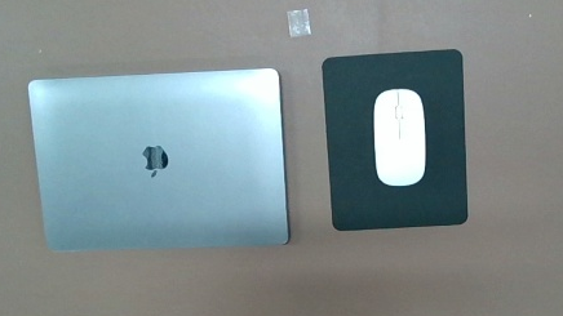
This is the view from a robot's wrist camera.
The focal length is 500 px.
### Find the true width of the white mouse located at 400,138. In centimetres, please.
That'd be about 6.1 centimetres.

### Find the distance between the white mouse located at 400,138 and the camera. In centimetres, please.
The camera is 59.1 centimetres from the white mouse located at 400,138.

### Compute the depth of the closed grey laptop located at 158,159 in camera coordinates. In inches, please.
About 23.6 inches from the camera.

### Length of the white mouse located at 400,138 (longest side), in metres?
My estimate is 0.114 metres.

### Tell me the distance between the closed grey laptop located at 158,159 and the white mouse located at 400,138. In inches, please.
Approximately 11.4 inches.

